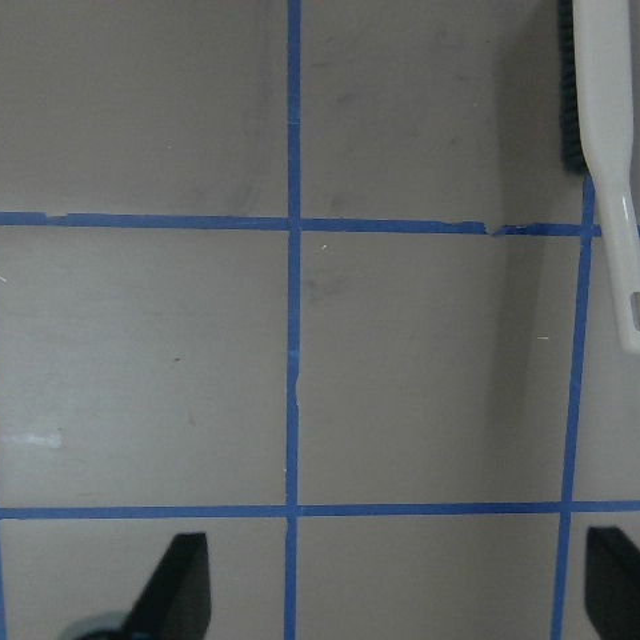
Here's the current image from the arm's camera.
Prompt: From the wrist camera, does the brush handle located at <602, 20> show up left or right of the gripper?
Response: right

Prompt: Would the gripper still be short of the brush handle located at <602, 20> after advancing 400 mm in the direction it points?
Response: no

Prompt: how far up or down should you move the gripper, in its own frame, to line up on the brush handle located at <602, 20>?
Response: 241 mm up

